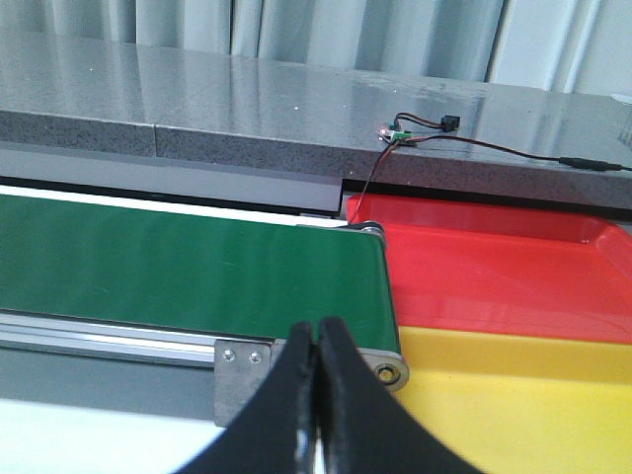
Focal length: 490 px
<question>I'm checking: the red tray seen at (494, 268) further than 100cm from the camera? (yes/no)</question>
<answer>No</answer>
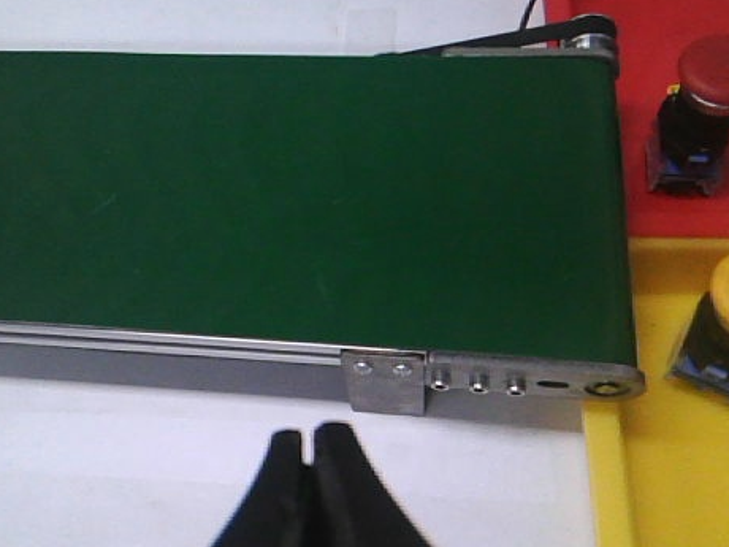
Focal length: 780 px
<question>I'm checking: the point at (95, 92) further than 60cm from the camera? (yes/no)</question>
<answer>No</answer>
